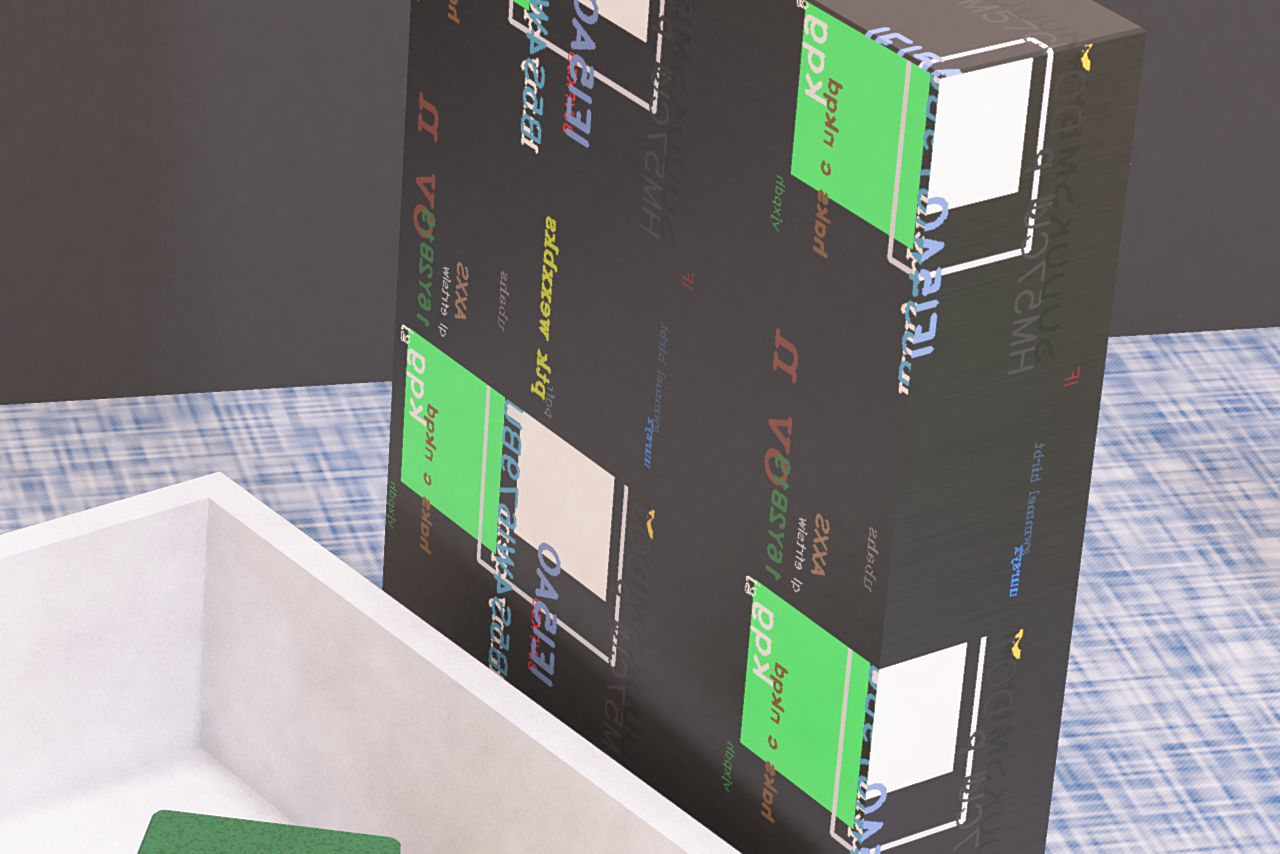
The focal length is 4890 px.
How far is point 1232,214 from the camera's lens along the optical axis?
4.853ft

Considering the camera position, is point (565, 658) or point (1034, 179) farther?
point (565, 658)

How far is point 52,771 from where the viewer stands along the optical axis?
1208 mm

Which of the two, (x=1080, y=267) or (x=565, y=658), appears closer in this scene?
(x=1080, y=267)

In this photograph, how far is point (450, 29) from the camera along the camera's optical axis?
1115 millimetres

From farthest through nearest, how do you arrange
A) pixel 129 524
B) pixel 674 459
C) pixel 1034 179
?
pixel 129 524 > pixel 674 459 > pixel 1034 179

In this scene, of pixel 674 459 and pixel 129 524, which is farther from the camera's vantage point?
pixel 129 524

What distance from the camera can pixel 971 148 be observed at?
98.2 centimetres

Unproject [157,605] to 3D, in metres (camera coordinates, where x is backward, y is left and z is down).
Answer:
(-1.207, 0.119, 0.044)

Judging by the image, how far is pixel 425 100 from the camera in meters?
1.131

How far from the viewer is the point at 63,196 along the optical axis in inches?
54.13

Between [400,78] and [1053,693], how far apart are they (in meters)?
0.388

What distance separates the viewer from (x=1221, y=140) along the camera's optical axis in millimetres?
1466

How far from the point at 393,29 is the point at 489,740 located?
0.313m

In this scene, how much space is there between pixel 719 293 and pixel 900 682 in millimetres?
92

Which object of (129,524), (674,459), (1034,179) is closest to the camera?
(1034,179)

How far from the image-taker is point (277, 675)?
1197 millimetres

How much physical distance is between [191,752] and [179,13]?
0.234m

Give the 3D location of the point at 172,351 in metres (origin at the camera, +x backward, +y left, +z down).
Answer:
(-1.407, 0.135, -0.022)

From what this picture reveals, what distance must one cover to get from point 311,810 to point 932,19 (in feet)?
1.001

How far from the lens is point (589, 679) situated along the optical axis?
112.8 cm

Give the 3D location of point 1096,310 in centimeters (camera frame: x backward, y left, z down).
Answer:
(-102.4, -9.6, -2.4)

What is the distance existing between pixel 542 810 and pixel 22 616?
0.488 feet
